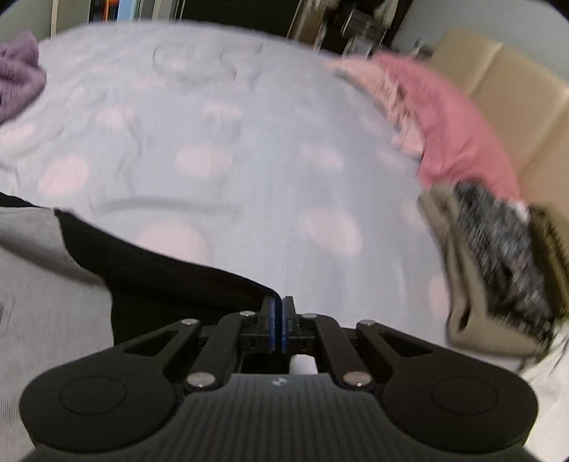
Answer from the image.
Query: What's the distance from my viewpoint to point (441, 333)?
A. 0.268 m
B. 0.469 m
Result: A
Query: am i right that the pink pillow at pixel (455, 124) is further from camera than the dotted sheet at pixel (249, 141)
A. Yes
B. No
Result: A
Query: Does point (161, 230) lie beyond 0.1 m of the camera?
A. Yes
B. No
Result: A
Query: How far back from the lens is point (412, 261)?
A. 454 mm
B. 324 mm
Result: B
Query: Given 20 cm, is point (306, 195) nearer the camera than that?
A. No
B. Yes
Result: A
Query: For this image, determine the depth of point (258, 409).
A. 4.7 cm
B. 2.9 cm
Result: A
